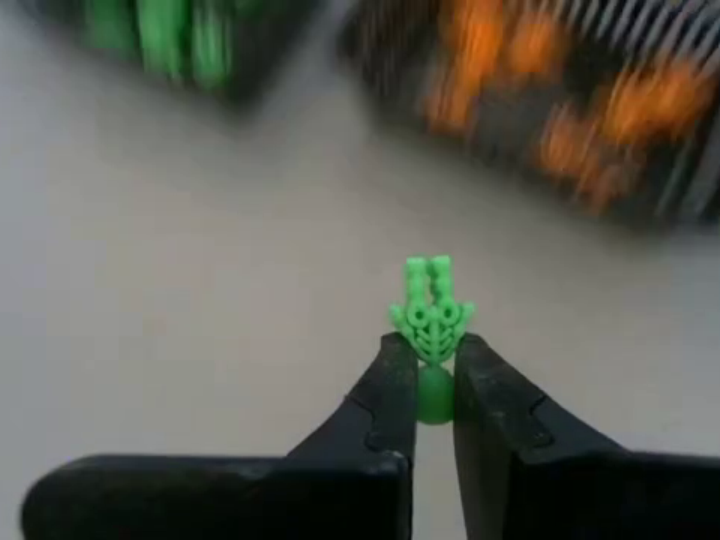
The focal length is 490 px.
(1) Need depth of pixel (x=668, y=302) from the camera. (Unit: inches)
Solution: Roughly 7.5 inches from the viewpoint.
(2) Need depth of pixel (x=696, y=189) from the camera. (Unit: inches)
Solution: Roughly 7.2 inches from the viewpoint.
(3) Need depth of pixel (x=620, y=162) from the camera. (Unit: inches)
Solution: Roughly 7.5 inches from the viewpoint.
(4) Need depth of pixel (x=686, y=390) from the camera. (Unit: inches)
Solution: Roughly 7.2 inches from the viewpoint.
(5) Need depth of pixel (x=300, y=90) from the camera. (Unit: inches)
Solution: Roughly 8.8 inches from the viewpoint.
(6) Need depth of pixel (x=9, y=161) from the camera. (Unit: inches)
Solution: Roughly 8.9 inches from the viewpoint.
